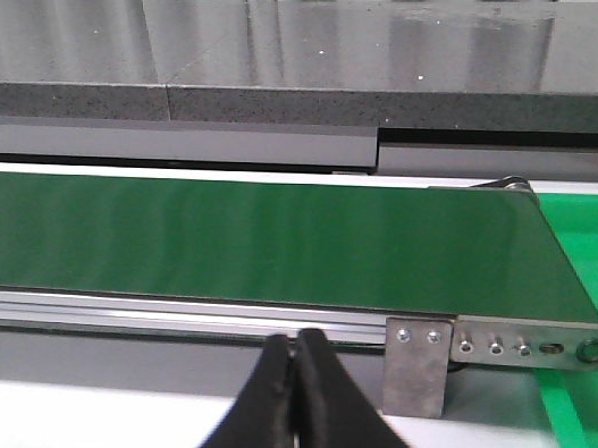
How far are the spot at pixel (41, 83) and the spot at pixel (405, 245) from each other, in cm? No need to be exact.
~44 cm
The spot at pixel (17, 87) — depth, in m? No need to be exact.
0.59 m from the camera.
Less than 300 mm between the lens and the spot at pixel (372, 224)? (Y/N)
N
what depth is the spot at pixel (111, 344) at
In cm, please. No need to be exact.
I'd say 37 cm.
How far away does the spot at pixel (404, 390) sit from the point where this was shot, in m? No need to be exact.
It's 0.31 m away.
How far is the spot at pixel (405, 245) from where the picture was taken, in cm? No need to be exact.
About 35 cm.
